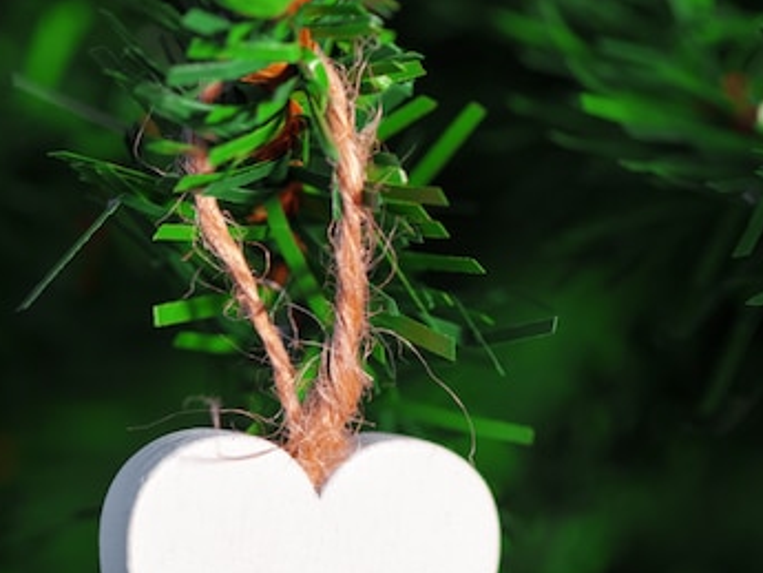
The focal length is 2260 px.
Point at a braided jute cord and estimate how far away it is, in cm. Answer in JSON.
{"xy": [350, 295], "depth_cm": 23.3}
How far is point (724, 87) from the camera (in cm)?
26.7
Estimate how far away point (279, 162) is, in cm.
23.5
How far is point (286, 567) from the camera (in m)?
0.244
